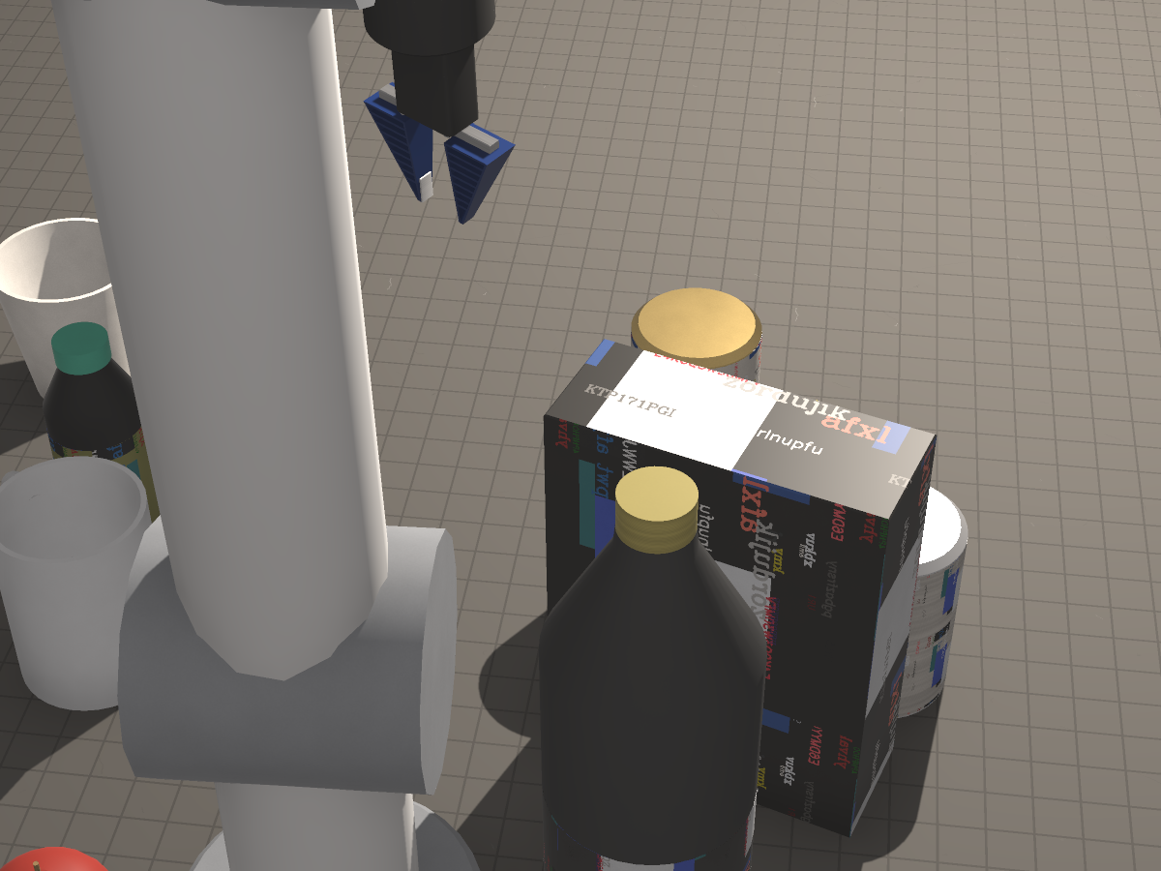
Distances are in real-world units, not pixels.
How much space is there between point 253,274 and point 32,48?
1.052m

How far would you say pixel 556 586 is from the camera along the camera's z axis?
0.999 metres

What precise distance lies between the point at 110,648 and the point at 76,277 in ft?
1.055

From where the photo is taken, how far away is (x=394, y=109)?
1.191m

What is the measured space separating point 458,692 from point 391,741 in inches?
11.81

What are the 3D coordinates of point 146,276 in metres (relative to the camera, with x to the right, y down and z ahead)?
(-0.139, -0.051, 0.659)

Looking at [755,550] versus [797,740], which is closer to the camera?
[755,550]

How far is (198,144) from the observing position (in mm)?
615

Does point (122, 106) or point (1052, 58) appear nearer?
point (122, 106)

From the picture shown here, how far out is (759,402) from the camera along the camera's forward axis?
3.083 feet

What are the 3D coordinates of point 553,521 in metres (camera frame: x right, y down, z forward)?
(-0.013, 0.041, 0.972)

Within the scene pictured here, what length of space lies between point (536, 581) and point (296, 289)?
509 millimetres

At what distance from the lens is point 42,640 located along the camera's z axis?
1.050 meters

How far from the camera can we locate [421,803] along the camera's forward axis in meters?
1.031

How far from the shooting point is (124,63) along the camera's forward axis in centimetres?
59.9

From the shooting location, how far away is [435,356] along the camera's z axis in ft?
4.308

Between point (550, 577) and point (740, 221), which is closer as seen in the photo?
point (550, 577)
